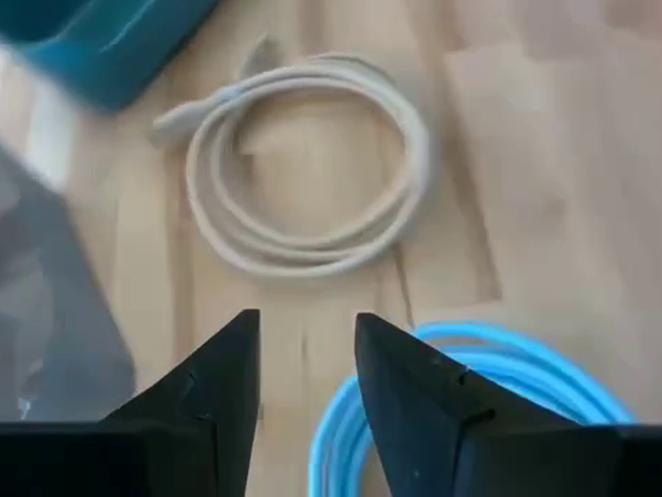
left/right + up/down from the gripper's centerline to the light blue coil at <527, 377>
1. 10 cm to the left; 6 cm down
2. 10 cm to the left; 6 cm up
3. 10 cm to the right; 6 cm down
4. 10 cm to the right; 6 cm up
3. 10 cm to the right; 6 cm down
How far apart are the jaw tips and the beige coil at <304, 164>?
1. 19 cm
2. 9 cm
1. 19 cm
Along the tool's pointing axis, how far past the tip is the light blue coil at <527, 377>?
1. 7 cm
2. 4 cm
1. 7 cm
